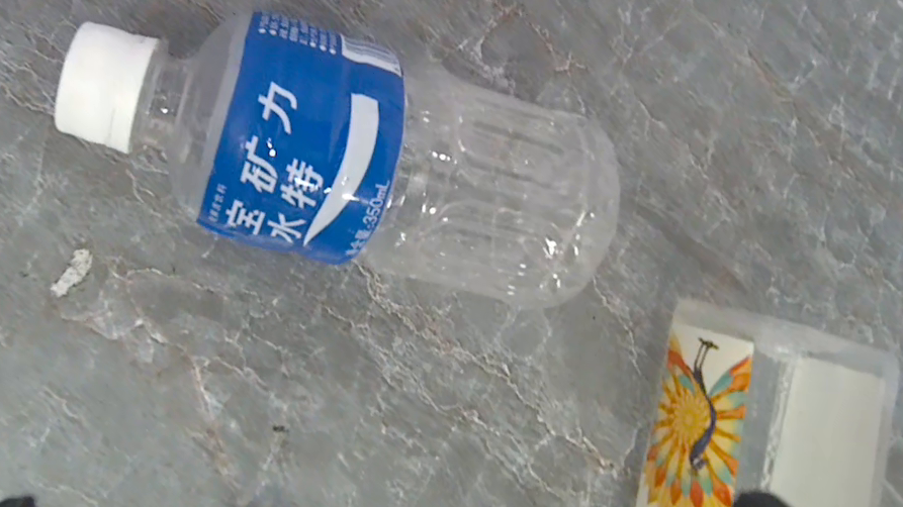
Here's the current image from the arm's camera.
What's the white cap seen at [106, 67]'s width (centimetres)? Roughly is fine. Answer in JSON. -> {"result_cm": 2}
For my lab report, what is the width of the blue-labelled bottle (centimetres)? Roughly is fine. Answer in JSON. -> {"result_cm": 6}
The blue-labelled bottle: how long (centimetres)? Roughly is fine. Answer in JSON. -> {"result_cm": 16}
